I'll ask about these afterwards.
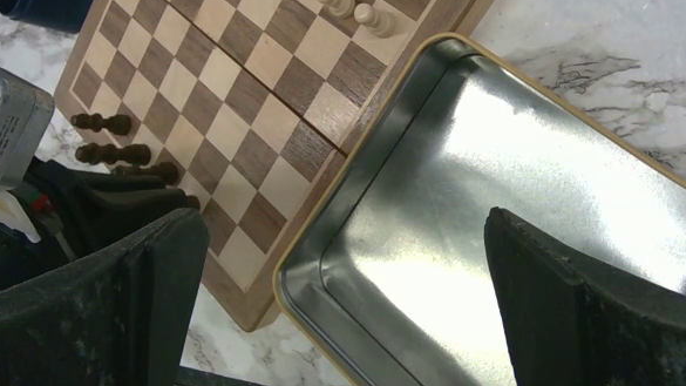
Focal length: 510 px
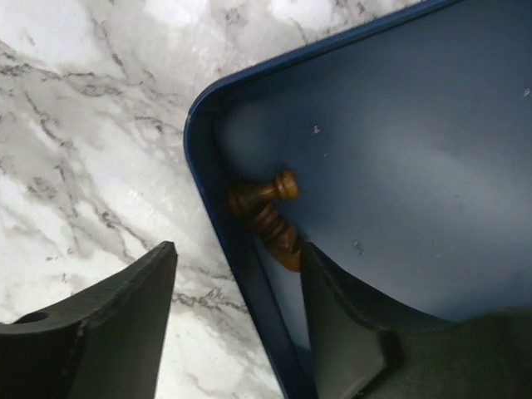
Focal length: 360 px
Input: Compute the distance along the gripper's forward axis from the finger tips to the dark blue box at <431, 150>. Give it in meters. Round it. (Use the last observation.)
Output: 0.04 m
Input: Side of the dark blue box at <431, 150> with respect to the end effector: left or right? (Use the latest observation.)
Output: right
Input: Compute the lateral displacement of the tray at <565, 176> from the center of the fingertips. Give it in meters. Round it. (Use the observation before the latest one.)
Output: 0.12 m right
